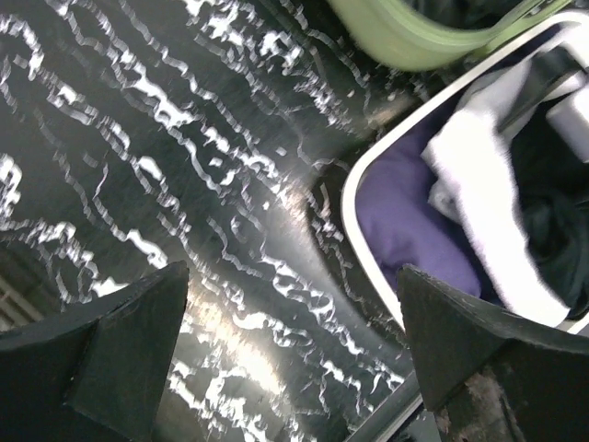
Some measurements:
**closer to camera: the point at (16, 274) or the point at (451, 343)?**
The point at (451, 343).

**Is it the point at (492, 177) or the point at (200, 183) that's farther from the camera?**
The point at (200, 183).

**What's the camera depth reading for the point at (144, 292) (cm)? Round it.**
11 cm.

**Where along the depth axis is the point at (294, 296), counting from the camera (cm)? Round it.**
39 cm.

